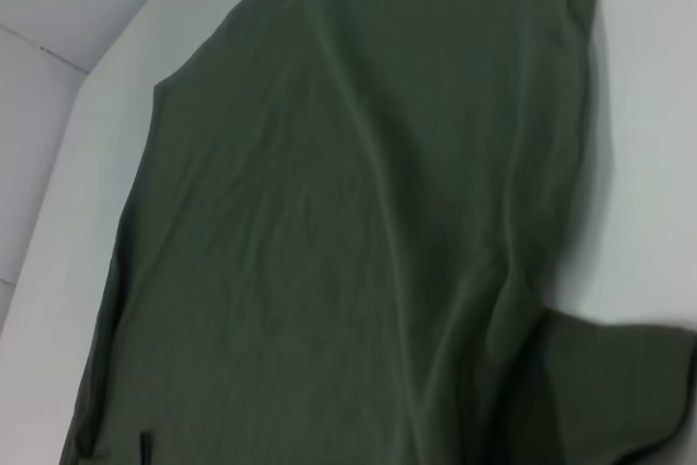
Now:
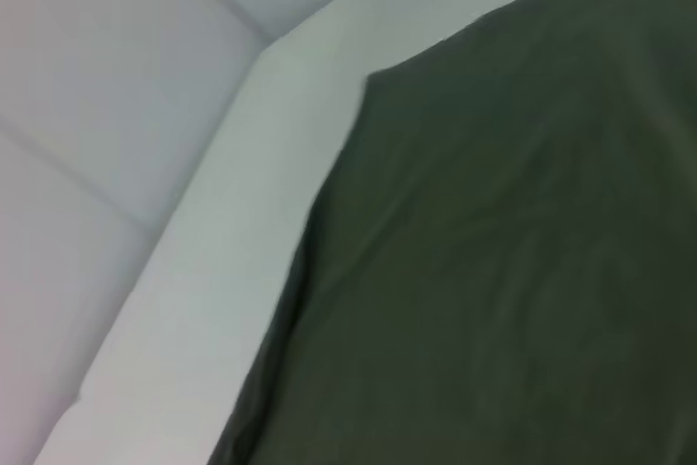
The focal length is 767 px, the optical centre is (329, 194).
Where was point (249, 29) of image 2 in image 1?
[63, 68]
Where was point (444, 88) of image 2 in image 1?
[210, 82]
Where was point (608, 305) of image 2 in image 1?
[310, 230]
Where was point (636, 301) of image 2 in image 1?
[326, 220]
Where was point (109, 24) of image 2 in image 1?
out of view
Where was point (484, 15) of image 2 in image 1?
[232, 11]
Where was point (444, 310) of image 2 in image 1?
[215, 272]
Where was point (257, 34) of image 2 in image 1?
[75, 70]
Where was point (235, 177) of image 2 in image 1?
[69, 209]
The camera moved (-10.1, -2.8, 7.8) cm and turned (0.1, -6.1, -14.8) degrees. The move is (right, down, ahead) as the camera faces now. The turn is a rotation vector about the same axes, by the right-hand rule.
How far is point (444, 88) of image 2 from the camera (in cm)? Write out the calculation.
Same point in image 1: (210, 82)
Lens distortion: small
Corrected for the turn = (210, 82) rotated by (-0.1, 6.1, 14.8) degrees = (324, 68)
Shift in x = 324 - 444 = -120 px
Pixels from centre = 324 - 329 = -5 px
Depth = (focal length × move right - pixels from centre × move ahead) / shift = (767 × (-10.1) - (-5) × 7.8) / (-120) = (-7746.7 - (-39)) / (-120) = -7707.7 / (-120) = 64.2 cm
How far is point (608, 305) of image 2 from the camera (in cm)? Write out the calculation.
Same point in image 1: (310, 230)
Lens distortion: small
Corrected for the turn = (310, 230) rotated by (-0.1, 6.1, 14.8) degrees = (382, 236)
Shift in x = 382 - 608 = -226 px
Pixels from centre = 382 - 329 = 53 px
Depth = (focal length × move right - pixels from centre × move ahead) / shift = (767 × (-10.1) - 53 × 7.8) / (-226) = (-7746.7 - 413.4) / (-226) = -8160.1 / (-226) = 36.1 cm
